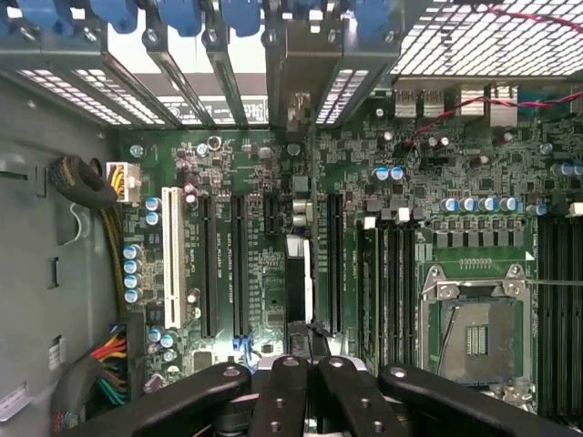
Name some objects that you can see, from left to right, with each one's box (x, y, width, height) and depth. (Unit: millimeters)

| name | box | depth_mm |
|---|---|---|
| green motherboard | [119, 113, 464, 278] | 237 |
| blue silver capacitor | [123, 244, 18, 15] | 221 |
| blue silver capacitor | [124, 288, 19, 16] | 222 |
| blue silver capacitor | [124, 259, 17, 16] | 221 |
| blue silver capacitor | [145, 197, 17, 15] | 222 |
| blue silver capacitor | [145, 211, 16, 15] | 223 |
| blue silver capacitor | [148, 327, 15, 16] | 224 |
| white PCI slot | [162, 188, 24, 141] | 220 |
| black PCIe slot | [199, 197, 19, 141] | 229 |
| black PCIe slot | [230, 196, 20, 140] | 231 |
| black PCIe slot | [327, 194, 17, 140] | 232 |
| blue plastic clip | [353, 0, 37, 42] | 114 |
| blue silver capacitor | [440, 198, 18, 15] | 229 |
| blue silver capacitor | [500, 197, 18, 15] | 231 |
| black RAM slot | [537, 216, 46, 206] | 241 |
| blue silver capacitor | [551, 161, 23, 16] | 234 |

